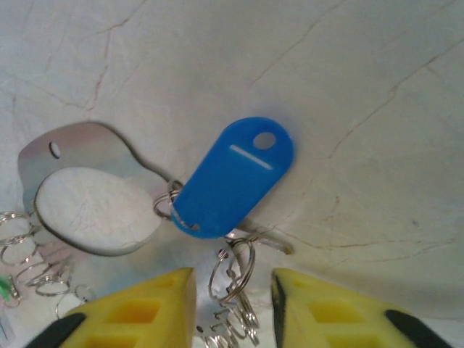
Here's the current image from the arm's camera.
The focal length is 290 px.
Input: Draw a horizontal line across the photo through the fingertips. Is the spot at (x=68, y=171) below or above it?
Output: In the photo, the spot at (x=68, y=171) is above the fingertips.
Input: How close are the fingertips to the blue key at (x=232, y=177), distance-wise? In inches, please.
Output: The gap is 1.4 inches.
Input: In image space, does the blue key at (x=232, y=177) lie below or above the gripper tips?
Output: The blue key at (x=232, y=177) appears above the gripper tips in the camera image.
